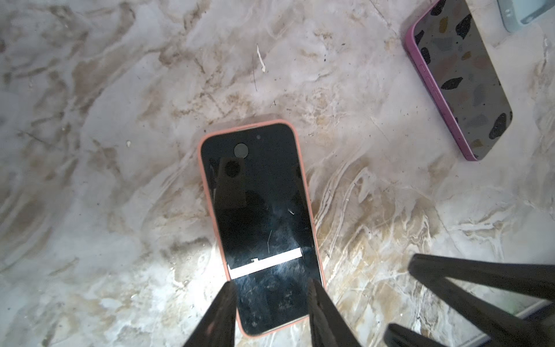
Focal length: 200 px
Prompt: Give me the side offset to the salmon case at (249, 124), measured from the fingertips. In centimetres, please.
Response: It comes to 1.7 cm to the left.

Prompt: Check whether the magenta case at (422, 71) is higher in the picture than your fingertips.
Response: Yes.

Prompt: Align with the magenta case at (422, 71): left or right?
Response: Right for the magenta case at (422, 71).

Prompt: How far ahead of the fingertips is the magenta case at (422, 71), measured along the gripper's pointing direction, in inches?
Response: Approx. 5.6 in.

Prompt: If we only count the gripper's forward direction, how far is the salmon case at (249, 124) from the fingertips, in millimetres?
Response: It's 93 mm.

